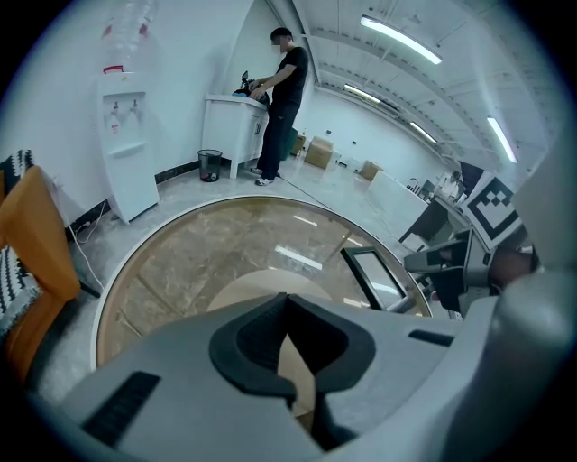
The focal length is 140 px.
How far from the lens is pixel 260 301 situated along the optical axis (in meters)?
0.088

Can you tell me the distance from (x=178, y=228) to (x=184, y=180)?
4.071 ft

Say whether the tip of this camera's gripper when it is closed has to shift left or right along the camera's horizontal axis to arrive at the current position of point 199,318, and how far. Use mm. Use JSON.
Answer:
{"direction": "left", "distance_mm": 59}

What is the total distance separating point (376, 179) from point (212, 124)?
11.677 ft

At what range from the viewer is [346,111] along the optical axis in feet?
12.448

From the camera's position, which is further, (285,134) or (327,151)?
(327,151)

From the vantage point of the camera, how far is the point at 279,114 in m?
1.140

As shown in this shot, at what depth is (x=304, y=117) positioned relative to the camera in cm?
424.9

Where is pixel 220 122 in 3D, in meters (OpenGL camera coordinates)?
(-0.620, 1.005, -1.012)

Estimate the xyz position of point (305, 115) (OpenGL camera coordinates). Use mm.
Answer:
(698, 4240, -4216)

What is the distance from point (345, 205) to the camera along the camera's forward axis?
5.761ft

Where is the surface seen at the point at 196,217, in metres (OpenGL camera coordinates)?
(-0.176, 0.024, -0.237)

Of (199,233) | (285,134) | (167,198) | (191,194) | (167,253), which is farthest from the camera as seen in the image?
(285,134)

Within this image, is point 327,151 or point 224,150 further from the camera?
point 327,151

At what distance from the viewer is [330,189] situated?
2070mm

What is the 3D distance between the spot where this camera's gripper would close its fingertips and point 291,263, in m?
0.354

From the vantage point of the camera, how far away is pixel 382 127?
3.693m

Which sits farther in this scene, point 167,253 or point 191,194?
point 191,194

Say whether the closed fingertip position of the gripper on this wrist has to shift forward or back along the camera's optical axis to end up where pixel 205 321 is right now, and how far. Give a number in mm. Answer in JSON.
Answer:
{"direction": "back", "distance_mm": 49}

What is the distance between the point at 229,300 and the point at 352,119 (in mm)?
6094

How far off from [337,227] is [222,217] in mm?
324

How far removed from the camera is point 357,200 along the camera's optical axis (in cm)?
209.6

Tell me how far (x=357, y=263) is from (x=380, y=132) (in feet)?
20.054

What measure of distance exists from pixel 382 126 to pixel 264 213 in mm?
6138

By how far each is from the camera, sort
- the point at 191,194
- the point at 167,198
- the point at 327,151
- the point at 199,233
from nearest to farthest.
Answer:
the point at 199,233 < the point at 167,198 < the point at 191,194 < the point at 327,151

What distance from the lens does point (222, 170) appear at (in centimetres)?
145.1

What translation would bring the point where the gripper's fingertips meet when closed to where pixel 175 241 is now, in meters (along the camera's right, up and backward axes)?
(-0.207, 0.031, -0.094)
